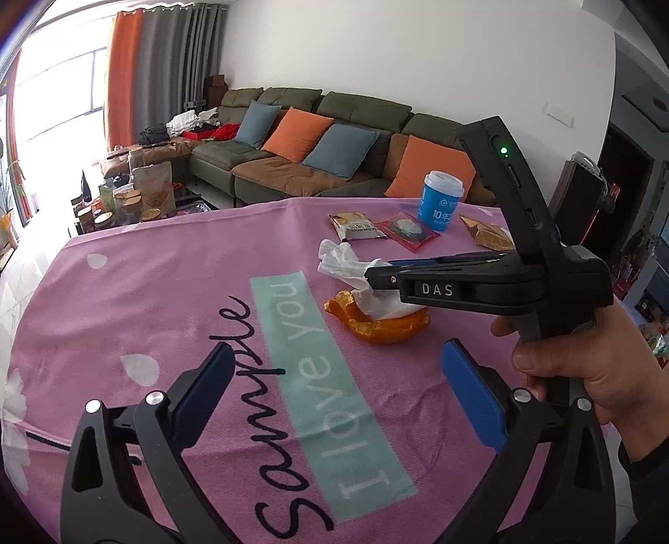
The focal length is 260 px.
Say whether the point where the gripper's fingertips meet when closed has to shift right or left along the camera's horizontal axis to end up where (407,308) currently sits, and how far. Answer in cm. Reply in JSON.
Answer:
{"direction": "right", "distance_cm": 5.2}

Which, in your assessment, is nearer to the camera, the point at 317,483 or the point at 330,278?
the point at 317,483

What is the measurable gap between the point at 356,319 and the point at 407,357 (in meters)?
0.048

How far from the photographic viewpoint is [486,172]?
0.112 meters

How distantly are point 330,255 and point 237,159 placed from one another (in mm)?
1613

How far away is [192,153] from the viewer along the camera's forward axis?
5.670 ft

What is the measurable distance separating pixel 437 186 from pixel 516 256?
234 mm

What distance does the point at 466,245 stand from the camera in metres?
0.331

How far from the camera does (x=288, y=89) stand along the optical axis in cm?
177.6

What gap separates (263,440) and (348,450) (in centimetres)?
4.7

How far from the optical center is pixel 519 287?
0.304 ft

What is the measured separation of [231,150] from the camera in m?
1.635

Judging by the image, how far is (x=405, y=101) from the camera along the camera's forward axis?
1437 millimetres

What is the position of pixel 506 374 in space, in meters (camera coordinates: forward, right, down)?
(0.169, 0.143, 0.088)

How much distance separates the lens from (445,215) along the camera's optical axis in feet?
1.134

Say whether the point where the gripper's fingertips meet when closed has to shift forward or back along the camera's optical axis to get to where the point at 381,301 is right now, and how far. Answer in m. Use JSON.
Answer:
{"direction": "forward", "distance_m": 0.059}

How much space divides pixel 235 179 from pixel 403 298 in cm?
162.0

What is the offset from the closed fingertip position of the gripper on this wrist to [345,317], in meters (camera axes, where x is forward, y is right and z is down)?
(0.061, 0.006, 0.001)

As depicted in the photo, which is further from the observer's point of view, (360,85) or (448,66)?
(360,85)

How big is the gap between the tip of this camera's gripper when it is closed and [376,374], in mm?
54

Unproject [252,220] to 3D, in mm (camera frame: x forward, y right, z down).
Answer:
(292, -101, -60)

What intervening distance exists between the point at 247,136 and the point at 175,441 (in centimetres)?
219.3

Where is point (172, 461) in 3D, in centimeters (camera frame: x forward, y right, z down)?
(3.8, -3.9, 4.6)

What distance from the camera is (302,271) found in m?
0.232

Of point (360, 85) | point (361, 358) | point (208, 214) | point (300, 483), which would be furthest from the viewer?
point (360, 85)

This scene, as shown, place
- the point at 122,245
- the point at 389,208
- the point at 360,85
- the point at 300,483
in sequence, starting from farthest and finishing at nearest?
the point at 360,85 > the point at 389,208 > the point at 122,245 > the point at 300,483

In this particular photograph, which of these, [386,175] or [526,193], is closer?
[526,193]
